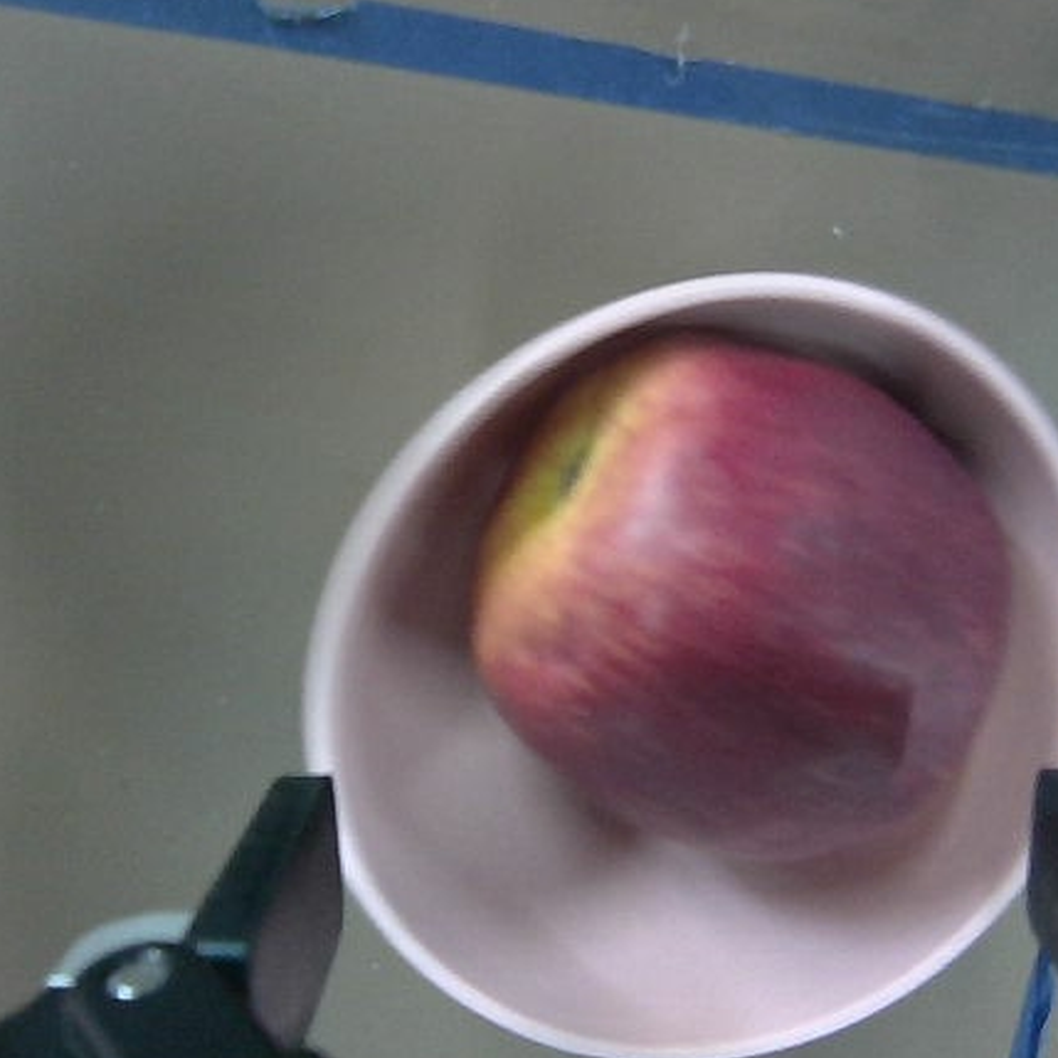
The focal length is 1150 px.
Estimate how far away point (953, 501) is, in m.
0.174
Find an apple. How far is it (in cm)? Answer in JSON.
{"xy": [743, 585], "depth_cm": 15.8}
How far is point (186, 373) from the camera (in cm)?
20.1
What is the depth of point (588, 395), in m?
0.178
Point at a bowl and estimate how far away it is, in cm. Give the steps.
Position in the image: (595, 940)
Edges: (593, 308), (829, 1032)
Apparent size = sqrt((829 - 593)^2 + (1032 - 308)^2) = 761 px
Real size: about 12.9 cm
Distance = focal length * real size / apparent size = 1150 * 12.9 / 761 = 19.5 cm
